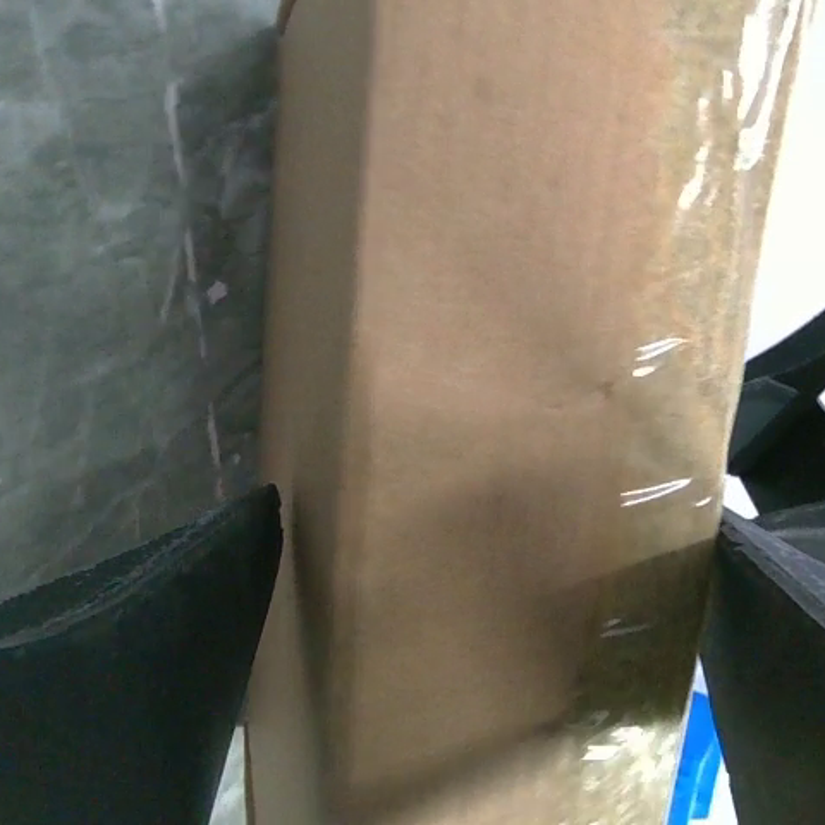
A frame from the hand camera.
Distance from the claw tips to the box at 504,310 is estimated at 5.8 cm.
